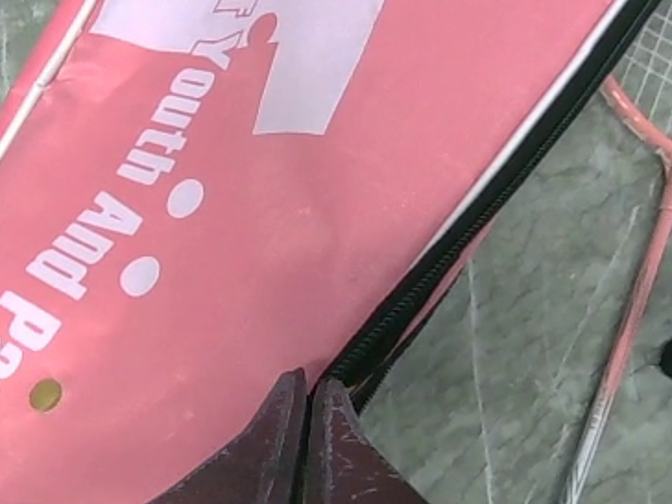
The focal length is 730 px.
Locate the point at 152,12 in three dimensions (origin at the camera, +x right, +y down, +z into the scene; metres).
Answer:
(-0.055, -0.072, 0.224)

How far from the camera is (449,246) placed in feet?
0.529

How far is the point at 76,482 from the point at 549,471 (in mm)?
213

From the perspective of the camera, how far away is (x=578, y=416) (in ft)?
1.032

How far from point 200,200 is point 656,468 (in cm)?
24.9

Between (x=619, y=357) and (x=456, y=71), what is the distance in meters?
0.195

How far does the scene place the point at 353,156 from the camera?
17.5 centimetres

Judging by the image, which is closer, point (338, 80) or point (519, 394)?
point (338, 80)

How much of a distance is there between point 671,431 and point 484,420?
0.091m

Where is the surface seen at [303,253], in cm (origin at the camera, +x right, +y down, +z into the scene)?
(-0.7, 0.1, 17.0)

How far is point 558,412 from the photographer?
12.32 inches

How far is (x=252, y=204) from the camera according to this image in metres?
0.180

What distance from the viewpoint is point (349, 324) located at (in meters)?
0.159

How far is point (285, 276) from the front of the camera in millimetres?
169

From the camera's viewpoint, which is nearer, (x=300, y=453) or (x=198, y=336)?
(x=300, y=453)

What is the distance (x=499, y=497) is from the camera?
303 mm

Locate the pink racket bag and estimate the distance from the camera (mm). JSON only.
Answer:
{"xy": [312, 119], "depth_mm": 181}

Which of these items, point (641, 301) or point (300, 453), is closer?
point (300, 453)
